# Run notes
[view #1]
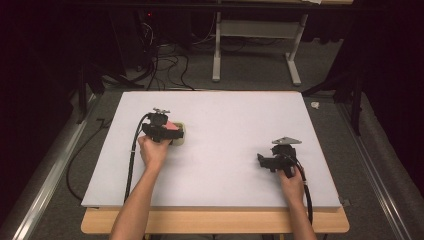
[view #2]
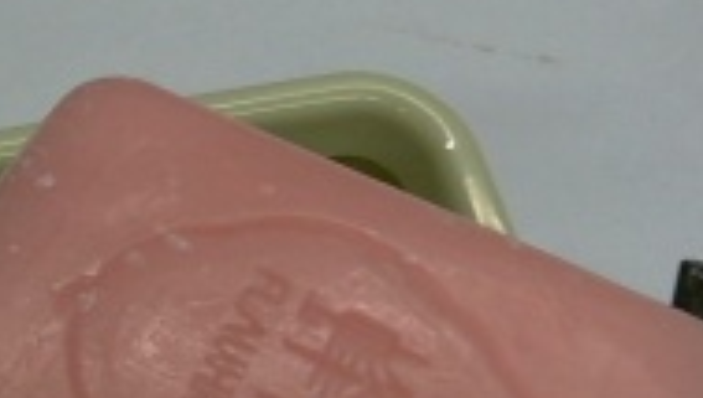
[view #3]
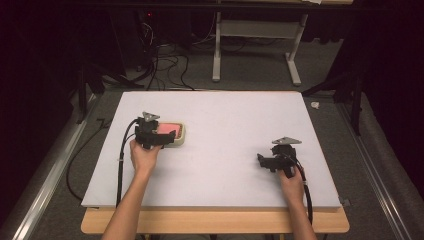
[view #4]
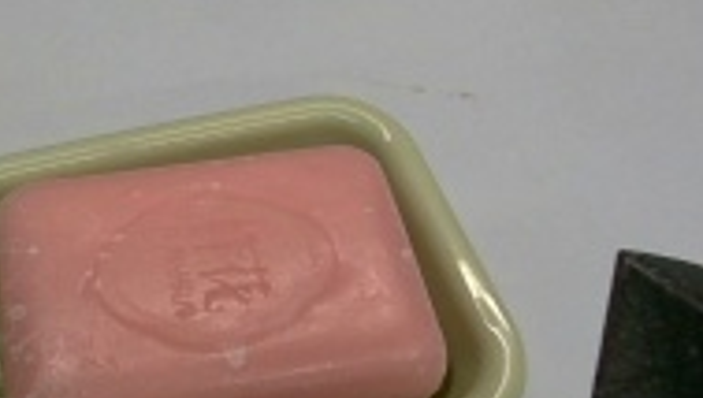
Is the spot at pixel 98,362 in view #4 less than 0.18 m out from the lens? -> yes
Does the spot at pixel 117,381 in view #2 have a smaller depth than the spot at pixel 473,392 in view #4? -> yes
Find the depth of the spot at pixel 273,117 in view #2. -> 0.138 m
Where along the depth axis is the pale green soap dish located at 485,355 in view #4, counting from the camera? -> 0.157 m
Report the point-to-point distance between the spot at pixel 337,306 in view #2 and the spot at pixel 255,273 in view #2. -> 0.008 m
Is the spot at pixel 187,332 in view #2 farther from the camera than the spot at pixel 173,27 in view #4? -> no
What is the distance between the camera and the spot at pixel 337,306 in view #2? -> 0.070 m
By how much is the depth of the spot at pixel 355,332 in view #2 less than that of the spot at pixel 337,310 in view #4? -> 0.073 m
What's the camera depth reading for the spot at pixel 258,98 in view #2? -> 0.137 m
